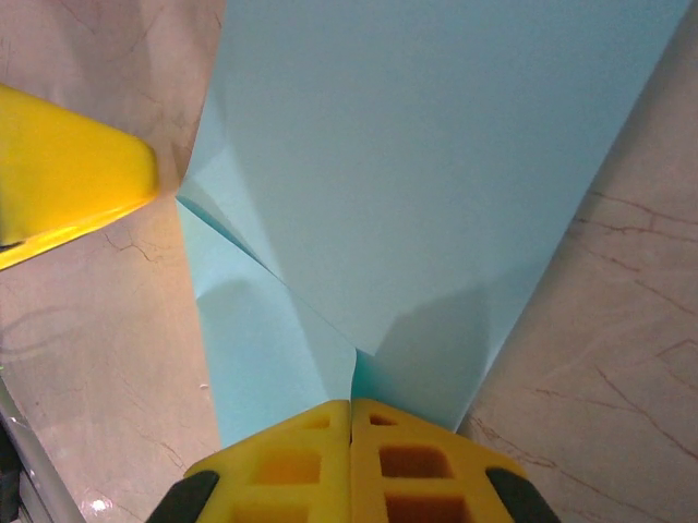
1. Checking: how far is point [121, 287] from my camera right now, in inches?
It's roughly 6.2 inches from the lens.
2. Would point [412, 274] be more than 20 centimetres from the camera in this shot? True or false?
False
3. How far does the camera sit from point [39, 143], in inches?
I'd say 3.7 inches.
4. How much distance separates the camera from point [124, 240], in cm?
I'd estimate 15.2 centimetres.
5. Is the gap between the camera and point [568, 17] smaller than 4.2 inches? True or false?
True
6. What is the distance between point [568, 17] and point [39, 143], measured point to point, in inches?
Roughly 4.1 inches.
